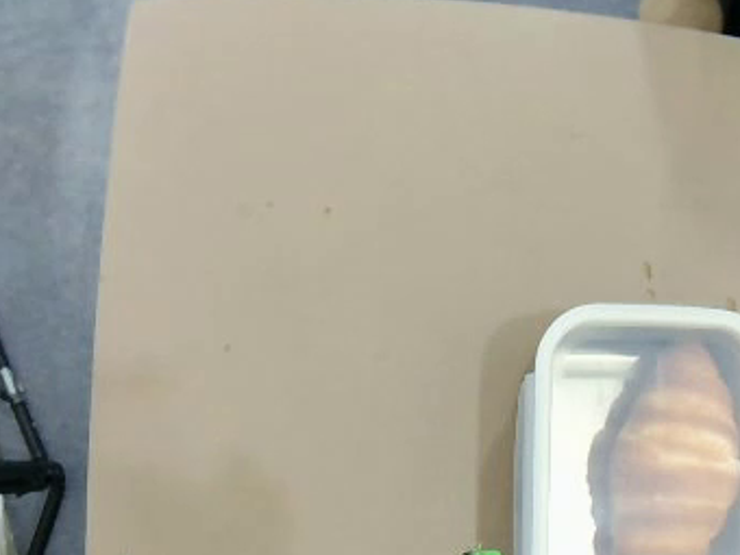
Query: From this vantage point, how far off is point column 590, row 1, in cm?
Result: 154.6 cm, roughly.
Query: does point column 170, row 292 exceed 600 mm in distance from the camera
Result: no
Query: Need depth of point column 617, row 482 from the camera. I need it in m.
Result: 0.416 m or so.
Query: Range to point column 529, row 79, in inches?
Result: That's 18.7 in.
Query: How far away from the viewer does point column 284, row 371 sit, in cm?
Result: 42.6 cm.
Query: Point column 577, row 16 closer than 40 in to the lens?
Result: yes
